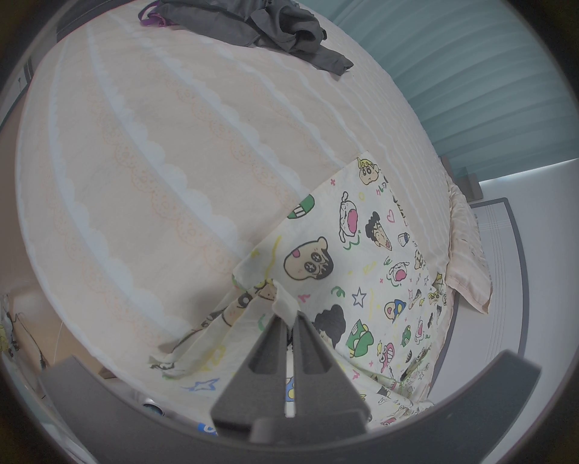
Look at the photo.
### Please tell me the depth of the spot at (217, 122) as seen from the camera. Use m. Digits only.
0.117

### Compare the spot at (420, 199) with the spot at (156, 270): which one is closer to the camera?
spot at (156, 270)

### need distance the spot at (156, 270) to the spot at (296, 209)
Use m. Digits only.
0.120

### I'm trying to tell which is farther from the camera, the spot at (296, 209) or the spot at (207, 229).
spot at (296, 209)

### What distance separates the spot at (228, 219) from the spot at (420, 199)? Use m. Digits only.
0.444

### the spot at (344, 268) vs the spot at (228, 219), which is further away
spot at (344, 268)

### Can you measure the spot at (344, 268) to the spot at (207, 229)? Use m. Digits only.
0.136

